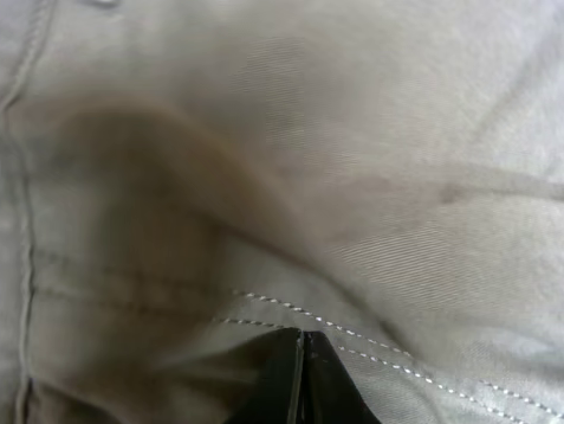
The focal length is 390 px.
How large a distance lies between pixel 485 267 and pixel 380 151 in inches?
1.80

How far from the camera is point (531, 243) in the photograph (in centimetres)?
10.9

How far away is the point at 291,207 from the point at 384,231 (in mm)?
28

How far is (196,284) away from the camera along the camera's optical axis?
10.9 cm

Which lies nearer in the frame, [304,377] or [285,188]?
[304,377]

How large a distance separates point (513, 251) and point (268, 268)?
0.235 ft

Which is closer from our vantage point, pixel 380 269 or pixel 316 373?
pixel 316 373

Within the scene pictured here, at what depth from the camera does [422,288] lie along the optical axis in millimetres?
107

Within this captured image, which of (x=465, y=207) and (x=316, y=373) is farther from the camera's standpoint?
(x=465, y=207)

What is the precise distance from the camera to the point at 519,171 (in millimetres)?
110

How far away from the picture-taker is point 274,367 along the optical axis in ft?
0.237

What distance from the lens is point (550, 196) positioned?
0.361ft

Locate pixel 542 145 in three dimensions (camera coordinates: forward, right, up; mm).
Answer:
(109, 78, 20)

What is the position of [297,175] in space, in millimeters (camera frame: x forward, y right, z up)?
(107, 4, 10)

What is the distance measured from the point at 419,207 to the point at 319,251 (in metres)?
0.032

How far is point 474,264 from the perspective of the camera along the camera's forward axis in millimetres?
108

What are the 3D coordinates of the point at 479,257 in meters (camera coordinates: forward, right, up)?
(0.108, 0.058, -0.013)

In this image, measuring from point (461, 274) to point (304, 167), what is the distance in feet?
0.180

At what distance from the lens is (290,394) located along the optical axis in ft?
0.211

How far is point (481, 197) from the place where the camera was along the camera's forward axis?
0.363 feet

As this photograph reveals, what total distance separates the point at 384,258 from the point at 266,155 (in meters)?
0.044
